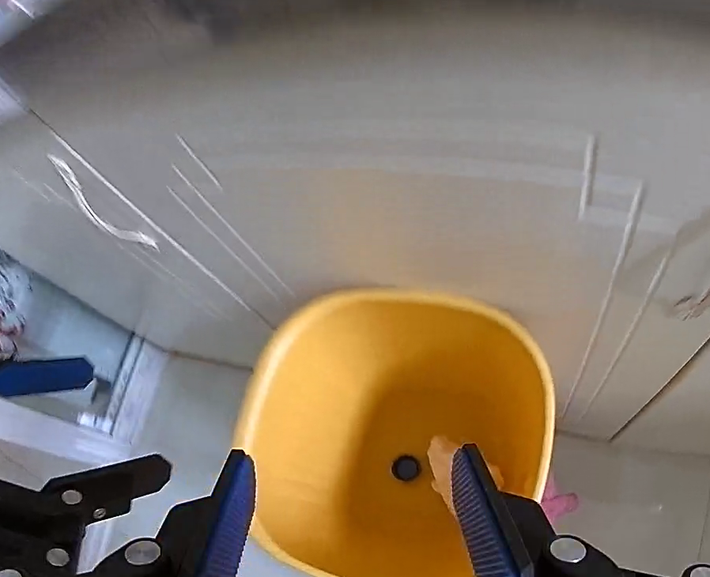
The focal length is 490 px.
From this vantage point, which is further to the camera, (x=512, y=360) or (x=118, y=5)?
(x=512, y=360)

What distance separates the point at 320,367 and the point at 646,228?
0.969 ft

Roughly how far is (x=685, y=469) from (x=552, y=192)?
2.151 ft

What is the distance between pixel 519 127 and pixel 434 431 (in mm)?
397

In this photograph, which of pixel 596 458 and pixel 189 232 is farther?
pixel 596 458

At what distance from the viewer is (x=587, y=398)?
0.480m

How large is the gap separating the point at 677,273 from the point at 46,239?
2.049 ft

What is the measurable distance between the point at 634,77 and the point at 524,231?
12.4 centimetres

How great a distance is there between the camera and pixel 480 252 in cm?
28.9

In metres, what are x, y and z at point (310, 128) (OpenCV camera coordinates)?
(-0.021, -0.077, 0.224)

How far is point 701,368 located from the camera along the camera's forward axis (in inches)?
12.89

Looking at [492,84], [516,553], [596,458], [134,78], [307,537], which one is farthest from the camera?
[596,458]

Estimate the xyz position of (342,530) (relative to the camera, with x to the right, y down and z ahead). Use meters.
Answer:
(-0.012, 0.230, 0.422)

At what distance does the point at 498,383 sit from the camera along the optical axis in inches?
16.75

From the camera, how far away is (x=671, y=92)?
0.442ft

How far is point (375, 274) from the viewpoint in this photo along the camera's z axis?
1.181 feet

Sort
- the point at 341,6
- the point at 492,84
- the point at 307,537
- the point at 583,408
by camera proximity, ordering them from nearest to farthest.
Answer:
the point at 341,6 → the point at 492,84 → the point at 307,537 → the point at 583,408

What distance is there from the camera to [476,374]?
44.1 centimetres

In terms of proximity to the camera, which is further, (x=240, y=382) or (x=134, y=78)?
(x=240, y=382)

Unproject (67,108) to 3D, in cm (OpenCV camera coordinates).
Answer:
(-16.9, -11.1, 23.8)

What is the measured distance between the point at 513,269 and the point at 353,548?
27.5 cm

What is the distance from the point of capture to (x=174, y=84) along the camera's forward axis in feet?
0.678

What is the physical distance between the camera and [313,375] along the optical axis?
1.381 ft
